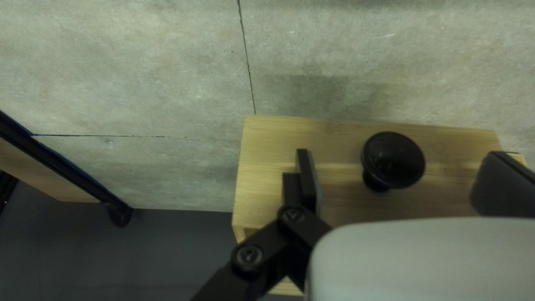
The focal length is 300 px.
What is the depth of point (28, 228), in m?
0.682
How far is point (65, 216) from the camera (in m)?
0.686
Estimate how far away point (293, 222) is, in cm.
10.2
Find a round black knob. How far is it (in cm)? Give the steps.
Pixel: (393, 159)
Edges: (389, 131), (396, 188)
Size in pixels = √((396 - 389)² + (188 - 131)²) = 57 px
Physical size ≈ 3.2 cm
Distance from the camera = focal length × physical size / size in pixels = 300 × 3.2 / 57 = 16.8 cm
